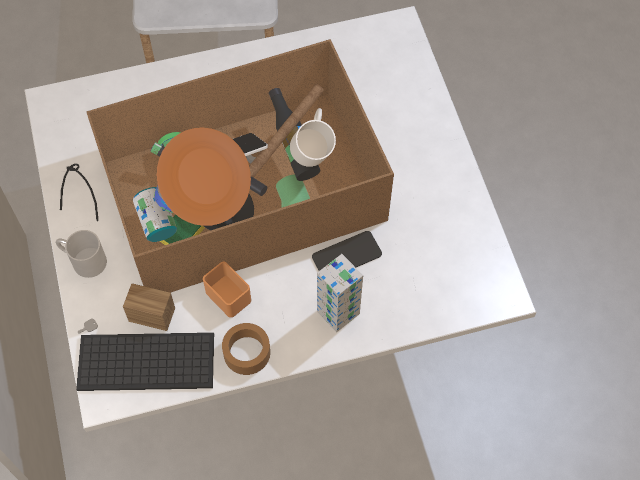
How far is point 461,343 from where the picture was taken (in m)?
3.201

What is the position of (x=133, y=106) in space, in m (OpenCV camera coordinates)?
(-0.435, -0.311, 2.463)

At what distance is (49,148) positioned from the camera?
103.84 inches

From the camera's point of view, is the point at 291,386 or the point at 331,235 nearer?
the point at 331,235

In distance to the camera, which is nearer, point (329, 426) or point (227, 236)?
point (227, 236)

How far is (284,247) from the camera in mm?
2468

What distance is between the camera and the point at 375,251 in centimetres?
249.9

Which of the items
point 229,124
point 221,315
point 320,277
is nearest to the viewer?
point 320,277

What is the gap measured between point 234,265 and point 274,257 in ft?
0.331

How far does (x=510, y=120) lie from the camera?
357.3 centimetres

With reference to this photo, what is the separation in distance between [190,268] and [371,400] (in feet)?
3.105

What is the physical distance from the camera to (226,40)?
3.724 m

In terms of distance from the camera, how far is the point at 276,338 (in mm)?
2405

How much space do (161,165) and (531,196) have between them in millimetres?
1492

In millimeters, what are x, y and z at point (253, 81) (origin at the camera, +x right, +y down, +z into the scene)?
(-160, -382, 2548)

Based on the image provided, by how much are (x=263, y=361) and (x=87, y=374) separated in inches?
15.45

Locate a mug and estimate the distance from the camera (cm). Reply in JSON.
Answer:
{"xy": [84, 253], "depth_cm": 249.9}

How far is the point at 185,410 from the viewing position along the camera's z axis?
3101mm
